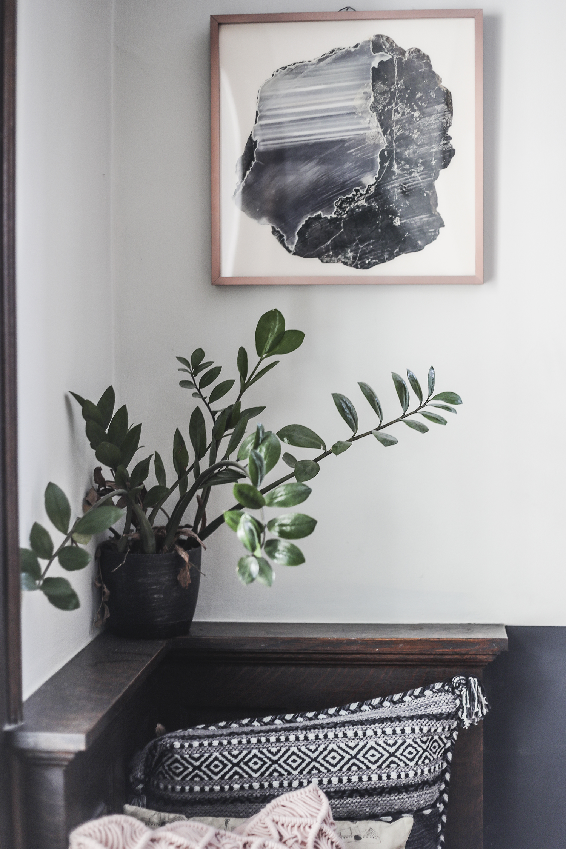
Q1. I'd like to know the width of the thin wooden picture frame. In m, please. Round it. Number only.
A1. 0.5

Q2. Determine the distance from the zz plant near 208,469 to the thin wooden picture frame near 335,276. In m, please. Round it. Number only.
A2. 0.5

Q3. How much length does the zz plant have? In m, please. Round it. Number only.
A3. 0.8

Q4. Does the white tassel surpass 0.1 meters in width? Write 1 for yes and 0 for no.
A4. 0

